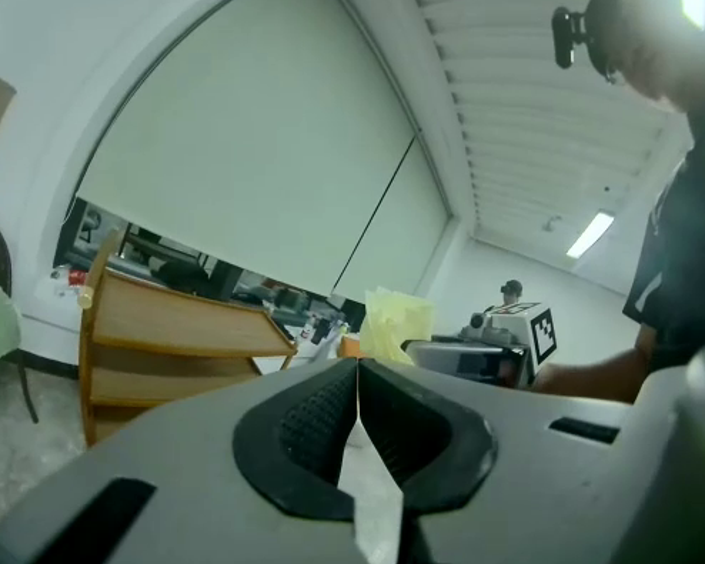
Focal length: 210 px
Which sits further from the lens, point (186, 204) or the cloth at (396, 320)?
point (186, 204)
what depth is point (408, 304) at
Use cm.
20.6cm
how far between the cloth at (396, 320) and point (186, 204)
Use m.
1.090m
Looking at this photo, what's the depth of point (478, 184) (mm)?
2535mm
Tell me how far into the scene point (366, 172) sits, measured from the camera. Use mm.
1540mm
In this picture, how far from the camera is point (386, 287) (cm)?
247.7cm
